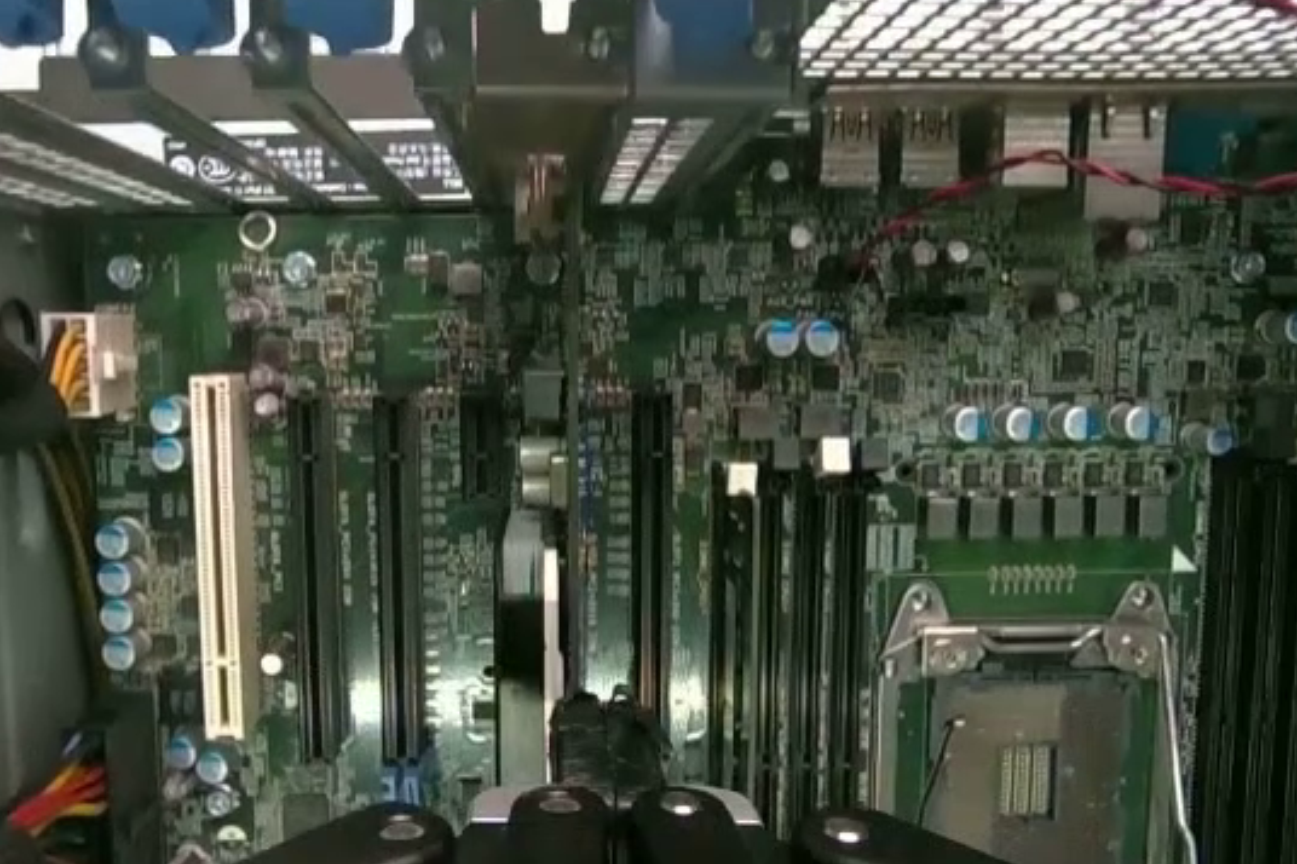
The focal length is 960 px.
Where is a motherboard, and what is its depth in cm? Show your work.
Location: (819, 485)
Endpoints: (99, 499), (1207, 537)
Size in pixels = sqrt((1207 - 99)^2 + (537 - 499)^2) = 1109 px
Real size ≈ 27.4 cm
Depth = focal length * real size / size in pixels = 960 * 27.4 / 1109 = 23.7 cm
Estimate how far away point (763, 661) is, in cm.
23.4
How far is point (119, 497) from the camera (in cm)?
23.2
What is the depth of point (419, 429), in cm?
23.1
